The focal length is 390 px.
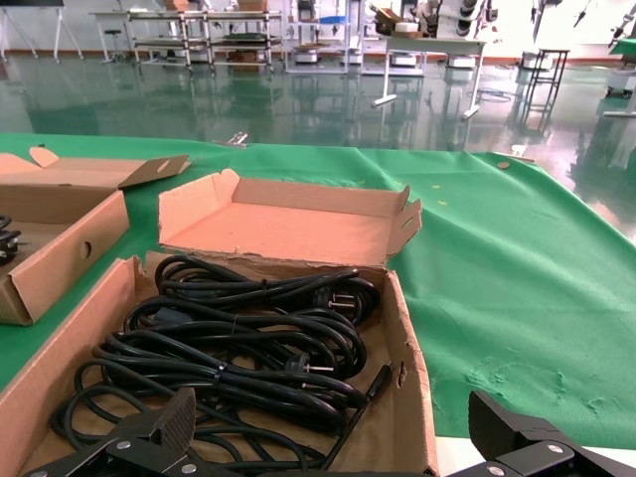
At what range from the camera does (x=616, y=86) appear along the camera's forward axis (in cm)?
369.7

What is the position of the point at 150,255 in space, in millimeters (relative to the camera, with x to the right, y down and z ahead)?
(-164, 15, 375)

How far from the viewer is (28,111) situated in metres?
3.431

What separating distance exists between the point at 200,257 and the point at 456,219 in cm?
32.4

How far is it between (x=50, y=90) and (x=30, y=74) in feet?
3.111

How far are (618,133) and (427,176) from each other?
327.5 cm

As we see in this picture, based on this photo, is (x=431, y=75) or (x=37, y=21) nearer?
(x=431, y=75)

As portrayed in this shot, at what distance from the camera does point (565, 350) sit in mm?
320

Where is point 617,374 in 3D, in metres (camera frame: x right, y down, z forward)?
(0.231, 0.104, 0.299)

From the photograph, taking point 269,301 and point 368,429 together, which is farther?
point 269,301

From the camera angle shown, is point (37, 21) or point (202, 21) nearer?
point (202, 21)

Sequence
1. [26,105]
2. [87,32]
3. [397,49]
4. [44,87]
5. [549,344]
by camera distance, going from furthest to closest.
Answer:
1. [87,32]
2. [44,87]
3. [26,105]
4. [397,49]
5. [549,344]

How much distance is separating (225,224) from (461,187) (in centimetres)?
35.5

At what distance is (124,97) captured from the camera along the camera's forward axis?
12.767ft

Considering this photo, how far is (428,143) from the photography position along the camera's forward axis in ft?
9.102

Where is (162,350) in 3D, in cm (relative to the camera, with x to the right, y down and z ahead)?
(-11.7, 8.2, 28.9)

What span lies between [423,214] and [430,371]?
0.258m

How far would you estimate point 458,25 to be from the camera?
9.123 feet

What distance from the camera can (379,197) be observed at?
51.2 cm

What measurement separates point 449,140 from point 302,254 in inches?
106.81

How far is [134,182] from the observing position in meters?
0.498

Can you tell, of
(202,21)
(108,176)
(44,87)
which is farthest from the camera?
(202,21)

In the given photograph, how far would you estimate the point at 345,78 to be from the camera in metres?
4.336
